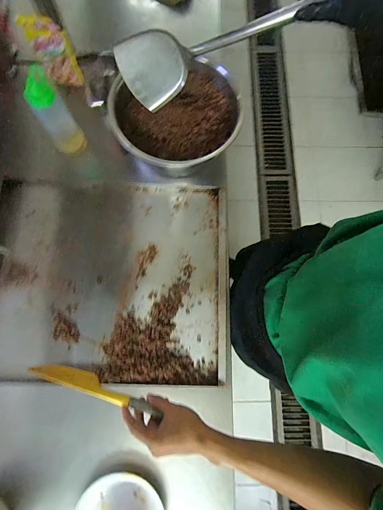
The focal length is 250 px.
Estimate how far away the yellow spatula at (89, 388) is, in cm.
48.6
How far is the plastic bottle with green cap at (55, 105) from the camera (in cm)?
66.0
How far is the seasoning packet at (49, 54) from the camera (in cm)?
69.3
